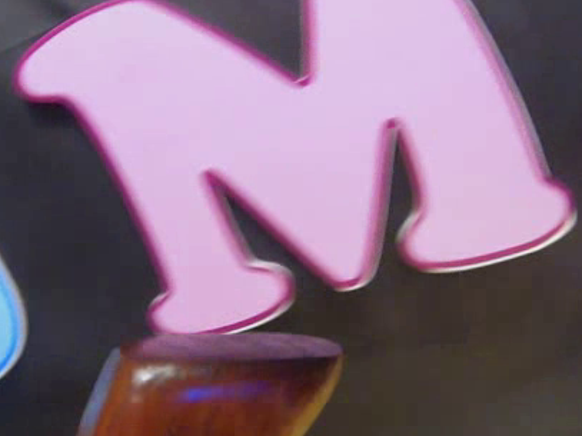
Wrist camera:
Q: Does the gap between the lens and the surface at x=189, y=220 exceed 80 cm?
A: No.
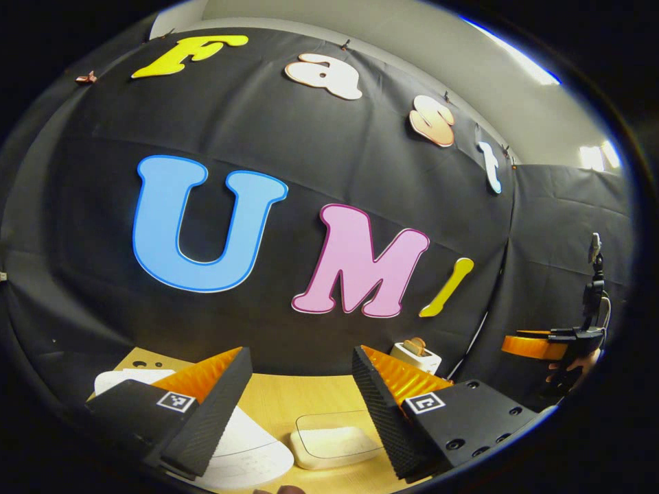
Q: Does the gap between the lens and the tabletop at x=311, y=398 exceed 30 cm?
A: Yes.
